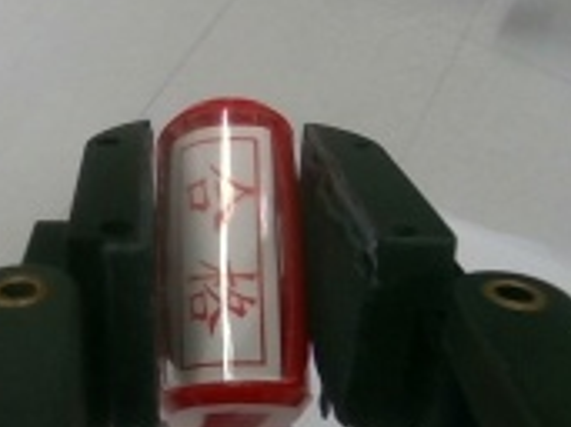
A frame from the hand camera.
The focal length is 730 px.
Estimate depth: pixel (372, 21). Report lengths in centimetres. Estimated at 31.6 centimetres.
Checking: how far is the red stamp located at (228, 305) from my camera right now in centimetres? 9.5 centimetres.
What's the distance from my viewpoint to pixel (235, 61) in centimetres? Approximately 28.9 centimetres.
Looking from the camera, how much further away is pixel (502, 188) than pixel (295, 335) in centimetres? Something like 18.0 centimetres.
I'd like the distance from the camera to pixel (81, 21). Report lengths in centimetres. Roughly 28.7 centimetres.
